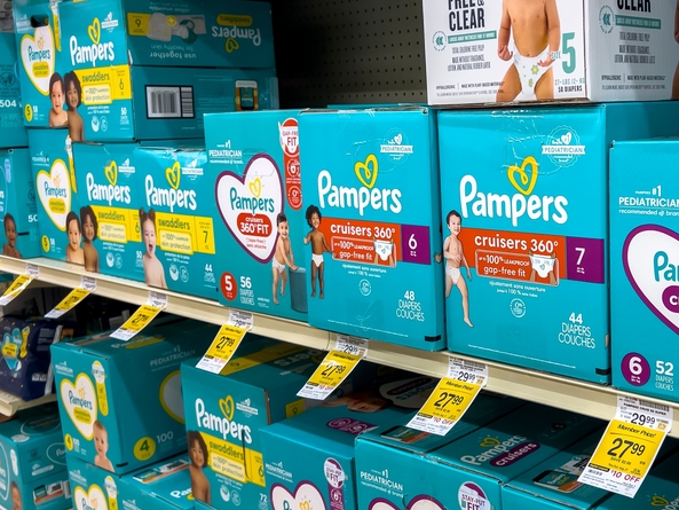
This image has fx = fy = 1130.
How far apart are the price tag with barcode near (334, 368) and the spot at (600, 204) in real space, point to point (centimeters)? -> 40.5 cm.
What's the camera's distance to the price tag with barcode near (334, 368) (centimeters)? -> 126.8 cm.
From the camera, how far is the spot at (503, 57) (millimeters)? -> 1072 mm.
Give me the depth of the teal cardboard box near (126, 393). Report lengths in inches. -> 67.3 in.
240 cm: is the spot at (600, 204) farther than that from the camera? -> No.
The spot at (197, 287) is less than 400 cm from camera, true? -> Yes.
